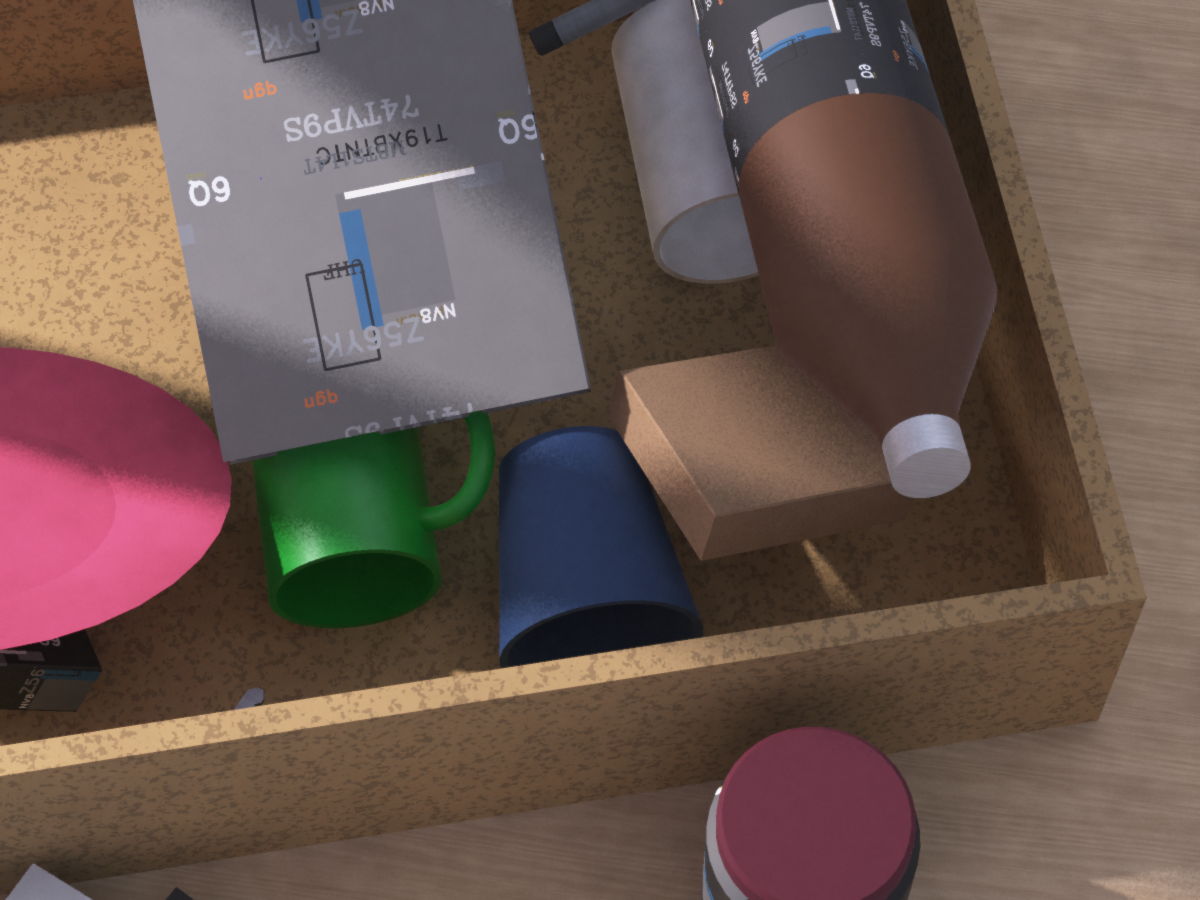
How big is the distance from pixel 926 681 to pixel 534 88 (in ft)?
1.236

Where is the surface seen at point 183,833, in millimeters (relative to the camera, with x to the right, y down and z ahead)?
(-165, 152, 1079)

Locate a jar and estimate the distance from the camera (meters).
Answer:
[811,823], 1.007 meters

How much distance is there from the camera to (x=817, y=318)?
1031mm

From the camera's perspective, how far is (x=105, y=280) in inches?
48.77

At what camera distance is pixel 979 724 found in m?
1.118

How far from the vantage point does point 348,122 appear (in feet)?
3.643

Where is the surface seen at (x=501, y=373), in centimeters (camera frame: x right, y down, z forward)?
(-4.0, -3.1, 110.5)

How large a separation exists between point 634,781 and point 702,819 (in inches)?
1.31

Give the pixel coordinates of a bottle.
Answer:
(856,217)

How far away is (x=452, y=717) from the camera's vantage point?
3.352 feet

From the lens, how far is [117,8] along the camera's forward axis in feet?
4.057

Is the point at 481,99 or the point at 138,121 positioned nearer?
the point at 481,99

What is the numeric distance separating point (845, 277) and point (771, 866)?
0.221m

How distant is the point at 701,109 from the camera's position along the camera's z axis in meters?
1.194

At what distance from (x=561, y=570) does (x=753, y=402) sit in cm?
11.1

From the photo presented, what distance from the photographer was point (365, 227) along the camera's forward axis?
110.8cm

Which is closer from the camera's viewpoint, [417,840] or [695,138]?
[417,840]

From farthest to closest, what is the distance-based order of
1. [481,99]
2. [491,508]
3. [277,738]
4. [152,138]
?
[152,138] > [491,508] > [481,99] > [277,738]
